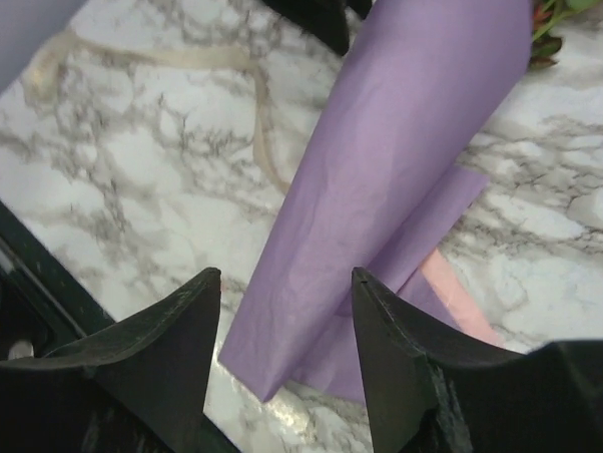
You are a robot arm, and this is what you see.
From the camera, how far is the cream ribbon at 177,57? (in cm)
approximately 48.6 centimetres
How far from the cream ribbon at 177,57 is the spot at pixel 162,246? (in cm)
approximately 24.7 centimetres
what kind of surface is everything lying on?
It's a white surface with a grey-brown marble pattern.
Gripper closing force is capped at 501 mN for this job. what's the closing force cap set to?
The cap is 501 mN.
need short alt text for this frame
Black gripper fingers over a purple paper-like wrap on a marbled surface.
Compare the depth of the spot at pixel 377,357 and the spot at pixel 583,273. Which is farther?
the spot at pixel 583,273
What's the range from the camera to the spot at pixel 186,398? (in cm)
approximately 10.6 centimetres
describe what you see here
Two dark gripper fingers reach toward a folded purple wrap on a marble-look surface, with a cream ribbon behind it and a bit of greenery at the top right.
